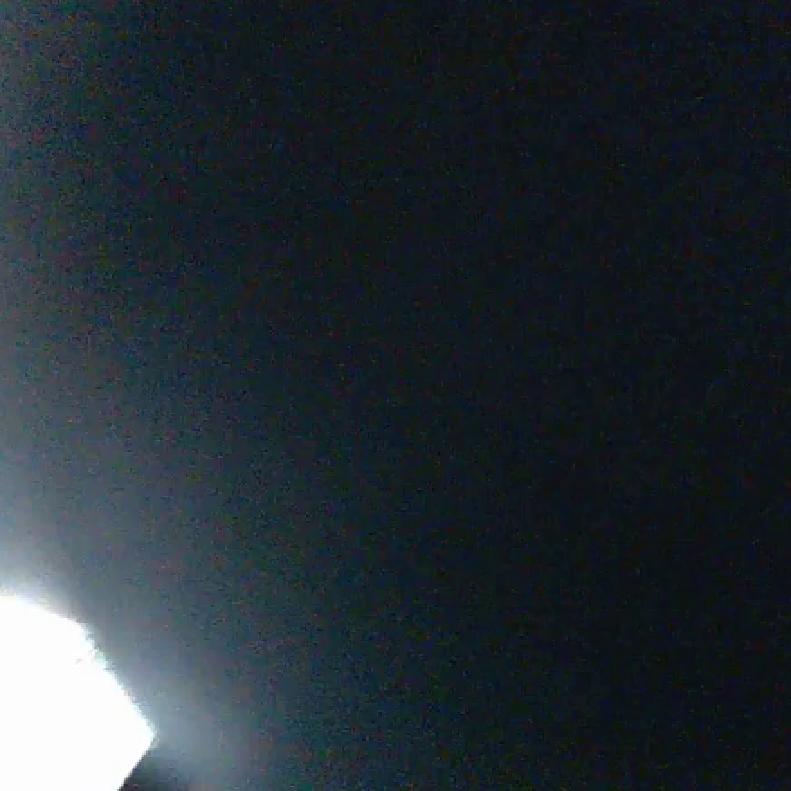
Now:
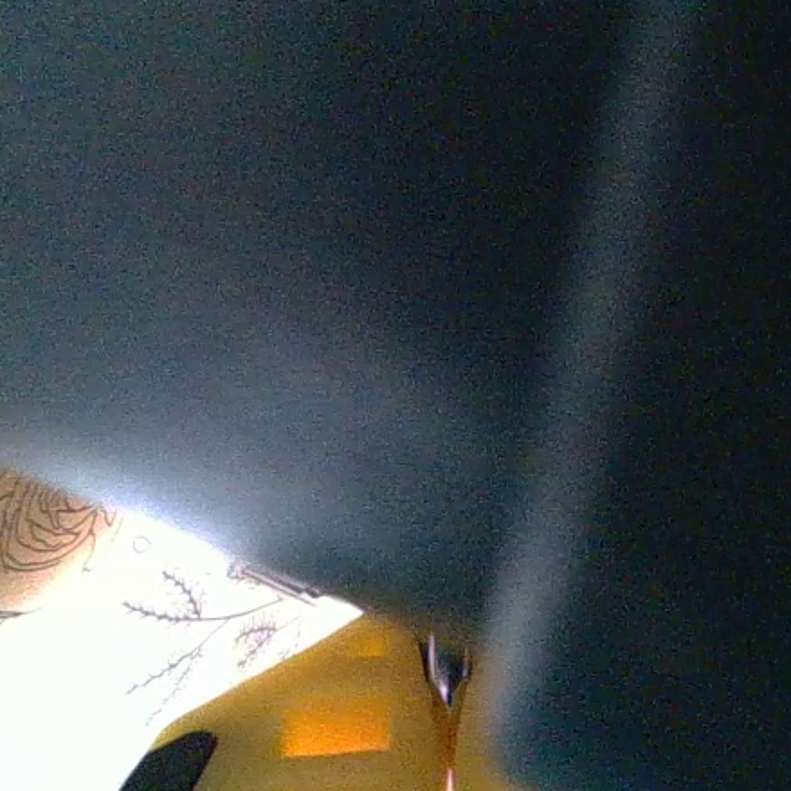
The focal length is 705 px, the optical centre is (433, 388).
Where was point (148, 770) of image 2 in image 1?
on the gripper
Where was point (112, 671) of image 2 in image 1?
out of view
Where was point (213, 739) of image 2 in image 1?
on the gripper
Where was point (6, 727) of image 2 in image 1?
out of view
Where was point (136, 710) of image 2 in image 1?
out of view
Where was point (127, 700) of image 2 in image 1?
out of view
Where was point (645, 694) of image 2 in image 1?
on the gripper
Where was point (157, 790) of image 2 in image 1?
on the gripper
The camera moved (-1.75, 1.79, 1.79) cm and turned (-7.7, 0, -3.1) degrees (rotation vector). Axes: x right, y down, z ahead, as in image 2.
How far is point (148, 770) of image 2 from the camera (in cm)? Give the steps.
In image 1: it moves with the camera, so can't triangulate
Estimated depth ~ 5.8 cm
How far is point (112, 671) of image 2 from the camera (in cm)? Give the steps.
In image 1: out of view, so can't triangulate
Estimated depth ~ 10.8 cm
